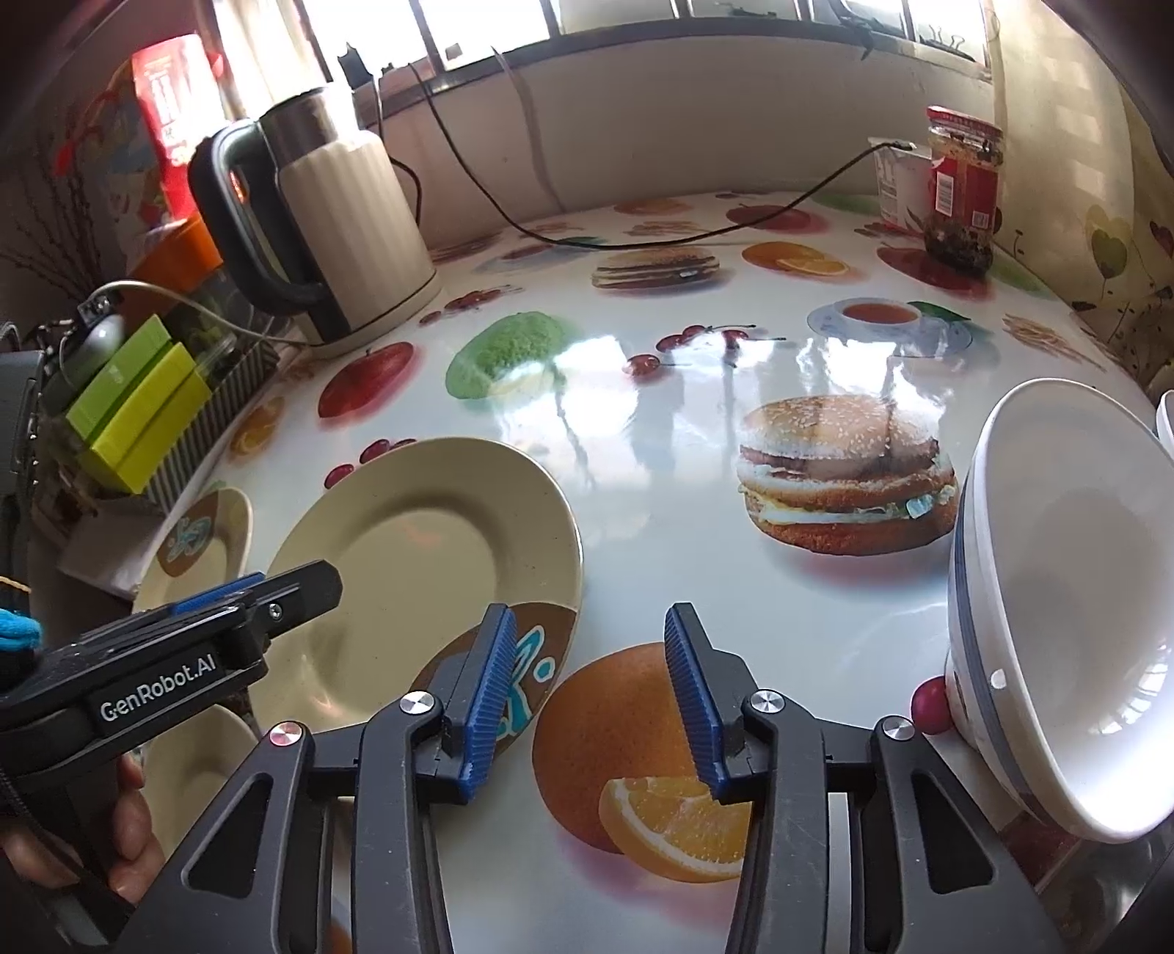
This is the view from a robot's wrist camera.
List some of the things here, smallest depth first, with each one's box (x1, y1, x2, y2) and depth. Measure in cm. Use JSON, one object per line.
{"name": "beige plate", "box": [249, 437, 582, 743], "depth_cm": 17.4}
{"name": "electric kettle", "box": [189, 84, 440, 357], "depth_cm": 23.8}

